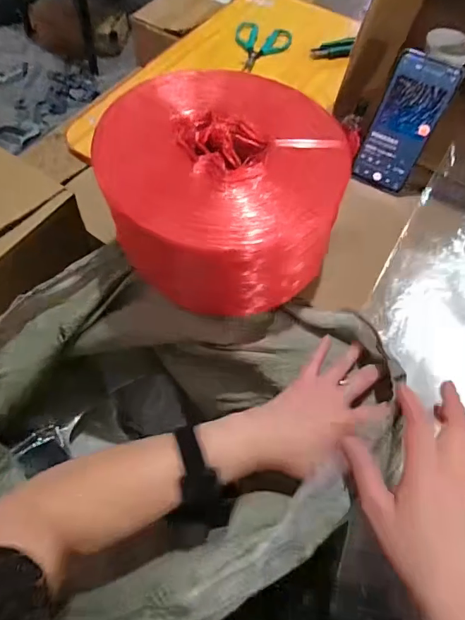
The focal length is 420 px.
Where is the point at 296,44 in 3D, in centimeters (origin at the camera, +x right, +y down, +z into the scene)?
(12.0, -50.1, 79.2)

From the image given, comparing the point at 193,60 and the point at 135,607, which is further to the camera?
the point at 193,60

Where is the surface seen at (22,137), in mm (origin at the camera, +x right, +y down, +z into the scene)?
(-778, -641, 1558)

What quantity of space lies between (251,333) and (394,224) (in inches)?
9.84

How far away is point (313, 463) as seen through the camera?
14.83 inches

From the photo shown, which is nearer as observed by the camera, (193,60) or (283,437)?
(283,437)

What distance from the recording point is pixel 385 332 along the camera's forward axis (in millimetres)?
483

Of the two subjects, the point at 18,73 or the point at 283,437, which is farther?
the point at 18,73

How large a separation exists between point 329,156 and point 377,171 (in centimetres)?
17.4

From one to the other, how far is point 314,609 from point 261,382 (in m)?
0.216

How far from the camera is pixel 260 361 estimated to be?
1.511 ft

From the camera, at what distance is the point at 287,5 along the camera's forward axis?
846 mm

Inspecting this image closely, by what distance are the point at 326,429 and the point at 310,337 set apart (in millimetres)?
117

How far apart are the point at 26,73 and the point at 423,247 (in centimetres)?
190.8

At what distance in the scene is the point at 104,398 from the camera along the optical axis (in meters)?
0.752

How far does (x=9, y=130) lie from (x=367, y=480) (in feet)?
5.719

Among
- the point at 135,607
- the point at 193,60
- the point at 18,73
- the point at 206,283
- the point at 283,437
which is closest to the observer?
the point at 135,607

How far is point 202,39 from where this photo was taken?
78.2cm

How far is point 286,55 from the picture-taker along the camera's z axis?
0.773 meters

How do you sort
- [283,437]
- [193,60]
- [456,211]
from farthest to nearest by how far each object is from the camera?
1. [193,60]
2. [456,211]
3. [283,437]

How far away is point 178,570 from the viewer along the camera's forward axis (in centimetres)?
34.2

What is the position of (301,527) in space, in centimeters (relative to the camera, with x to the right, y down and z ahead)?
(5.7, 17.7, 35.0)

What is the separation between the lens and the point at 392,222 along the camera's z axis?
55.7 centimetres
